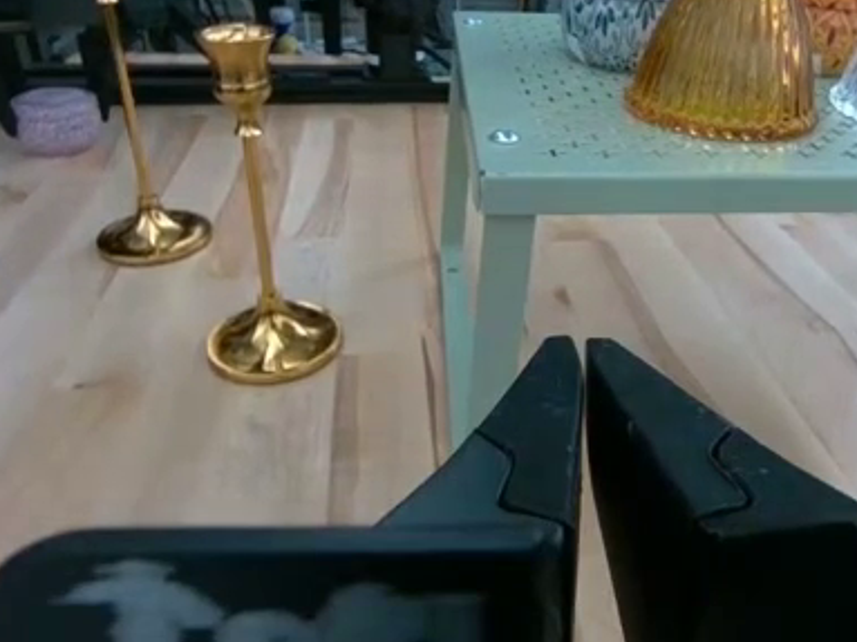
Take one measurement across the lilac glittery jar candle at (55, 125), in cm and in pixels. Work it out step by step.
Physical span ≈ 5.3 cm
Edge pixels: (55, 88), (55, 155)
Span in the image = 155 − 88 = 67 px
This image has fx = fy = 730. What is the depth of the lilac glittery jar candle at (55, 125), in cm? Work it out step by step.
Depth = focal length × physical span ÷ span in the image = 730 × 5.3 ÷ 67 = 57.7 cm
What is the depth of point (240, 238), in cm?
47.2
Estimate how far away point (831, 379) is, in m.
0.376
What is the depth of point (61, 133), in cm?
56.3
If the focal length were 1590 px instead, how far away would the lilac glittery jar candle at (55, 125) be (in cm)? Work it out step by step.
Depth = focal length × physical span ÷ span in the image = 1590 × 5.3 ÷ 67 = 125.8 cm
